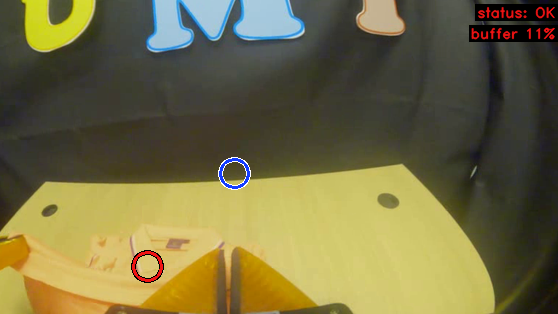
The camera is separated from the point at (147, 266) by 0.300 m.
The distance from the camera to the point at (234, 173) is 0.571 m.
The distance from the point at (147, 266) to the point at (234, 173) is 0.331 m.
